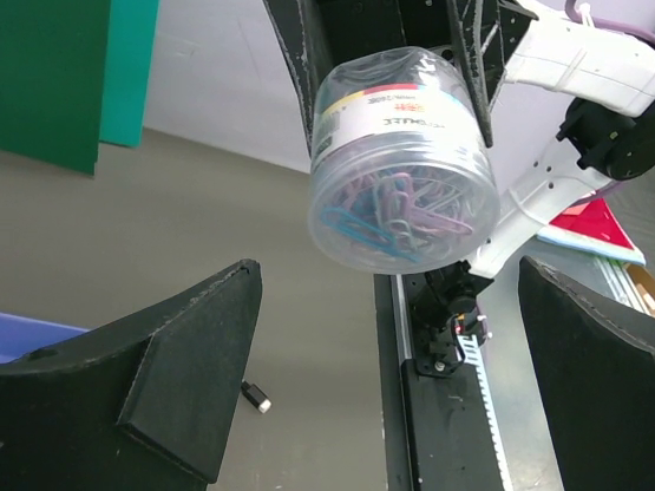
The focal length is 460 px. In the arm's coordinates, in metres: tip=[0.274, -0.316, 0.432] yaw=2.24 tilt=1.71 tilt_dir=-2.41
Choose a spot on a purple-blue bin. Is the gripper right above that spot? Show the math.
Purple-blue bin: pixel (21, 334)
Where the gripper would land: (386, 267)
Offset right in the picture ≈ -0.224 m
Offset up in the picture ≈ 0.135 m (as if seen from straight overhead; perspective puts the point's pixel below the landing spot)
Picture right, in the arm's axes = (cos(yaw), sin(yaw)) = (cos(2.24), sin(2.24)) = (-0.620, 0.784)
Picture up, in the arm's axes = (-sin(yaw), cos(yaw)) = (-0.784, -0.620)
Move = offset right × picture right + offset up × picture up = -0.224 × (-0.620, 0.784) + 0.135 × (-0.784, -0.620) = (0.033, -0.259) m
New position = tip + move = (0.274, -0.316) + (0.033, -0.259) = (0.307, -0.575) m
Distance to move = √(0.033² + (-0.259)²) = 0.261 m
Lined up (within 0.02 m)? 0.261 ≥ 0.02, so no
